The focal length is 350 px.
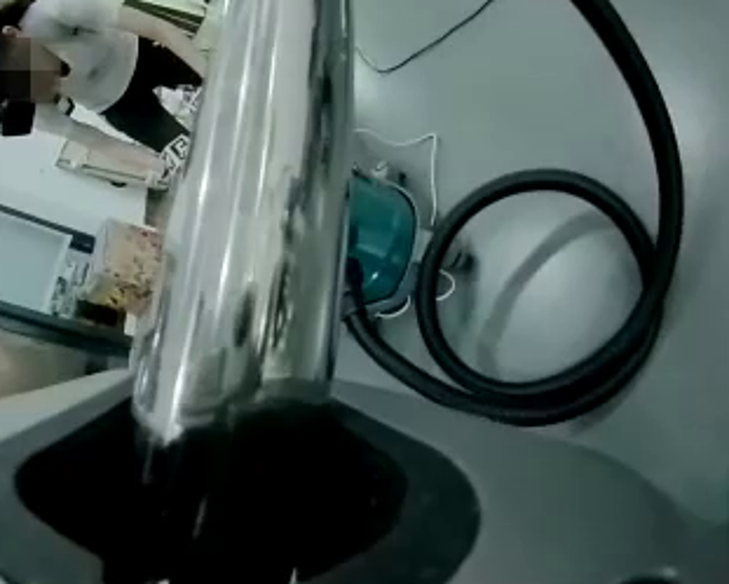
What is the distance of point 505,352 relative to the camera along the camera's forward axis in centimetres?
76.6

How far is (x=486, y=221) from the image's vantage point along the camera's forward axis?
2.747 feet

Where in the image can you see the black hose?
(669,179)

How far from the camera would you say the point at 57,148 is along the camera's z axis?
2.284 metres

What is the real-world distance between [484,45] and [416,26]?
0.323 m

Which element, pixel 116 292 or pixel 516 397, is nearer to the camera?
pixel 516 397

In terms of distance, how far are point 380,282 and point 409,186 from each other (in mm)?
336

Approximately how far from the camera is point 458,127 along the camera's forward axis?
91.6 centimetres

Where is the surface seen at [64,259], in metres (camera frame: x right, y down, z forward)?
(-2.530, -0.161, 2.325)

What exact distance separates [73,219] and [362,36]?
2.756m

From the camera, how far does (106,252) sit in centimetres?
213.4

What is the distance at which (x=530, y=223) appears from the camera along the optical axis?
30.38 inches

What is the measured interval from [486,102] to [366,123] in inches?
17.05

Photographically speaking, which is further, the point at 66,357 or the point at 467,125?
the point at 66,357

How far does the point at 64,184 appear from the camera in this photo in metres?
2.229

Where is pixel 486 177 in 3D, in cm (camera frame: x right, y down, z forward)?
(29.7, -25.4, 85.0)

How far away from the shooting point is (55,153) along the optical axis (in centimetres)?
224.6

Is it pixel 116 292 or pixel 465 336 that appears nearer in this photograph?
pixel 465 336
